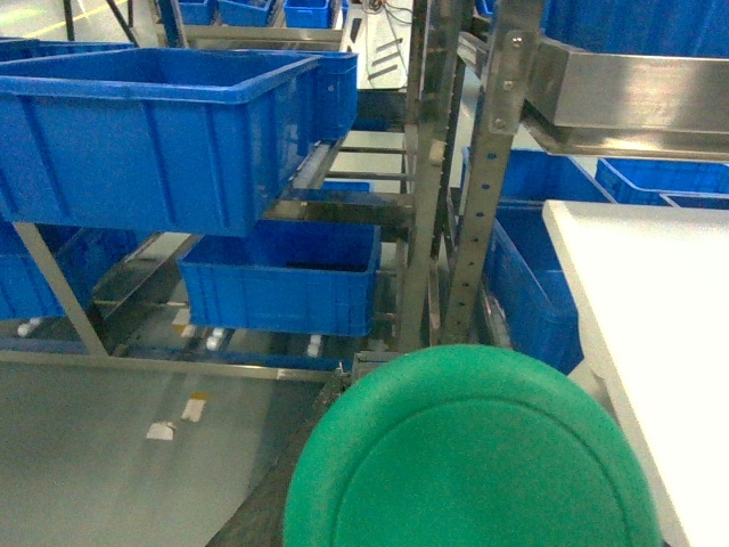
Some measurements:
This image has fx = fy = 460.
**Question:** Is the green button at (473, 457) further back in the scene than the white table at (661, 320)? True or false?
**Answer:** false

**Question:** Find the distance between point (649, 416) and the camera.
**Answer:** Somewhere near 35.1cm.

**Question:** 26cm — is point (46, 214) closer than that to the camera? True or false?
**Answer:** false

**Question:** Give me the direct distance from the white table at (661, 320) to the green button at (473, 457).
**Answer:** 44.3cm

